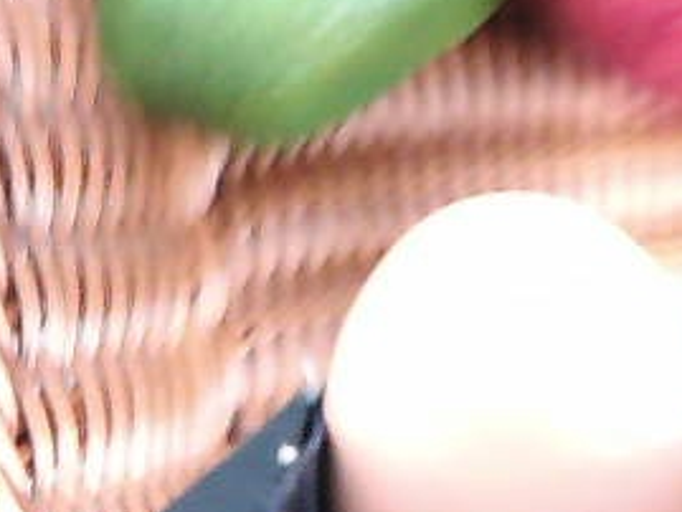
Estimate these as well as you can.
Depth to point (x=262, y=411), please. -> About 23.9 centimetres.
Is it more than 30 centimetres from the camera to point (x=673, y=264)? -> nope
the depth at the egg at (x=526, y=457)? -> The camera is 10.8 centimetres from the egg at (x=526, y=457).
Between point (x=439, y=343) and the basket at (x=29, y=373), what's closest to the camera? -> Should be point (x=439, y=343).
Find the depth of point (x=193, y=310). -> Its depth is about 23.3 centimetres.
